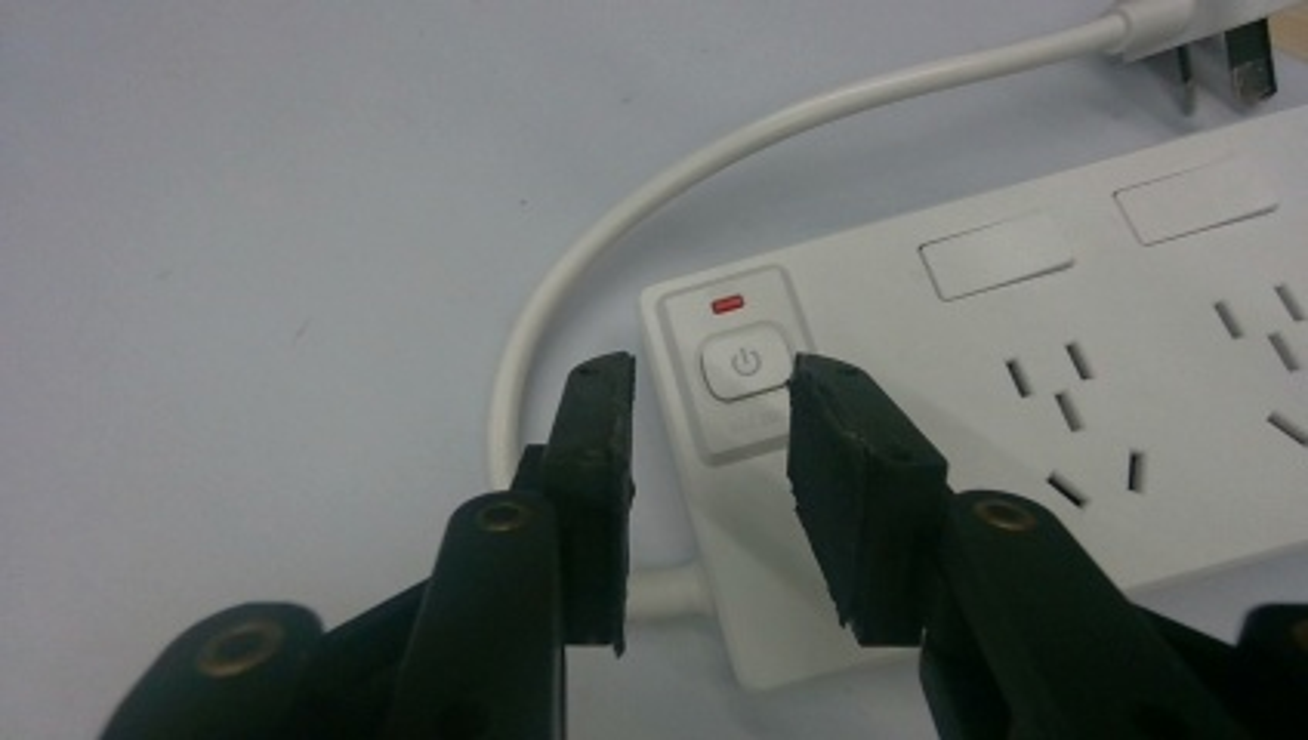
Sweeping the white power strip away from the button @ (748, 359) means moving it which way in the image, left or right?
right
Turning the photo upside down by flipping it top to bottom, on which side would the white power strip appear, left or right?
right
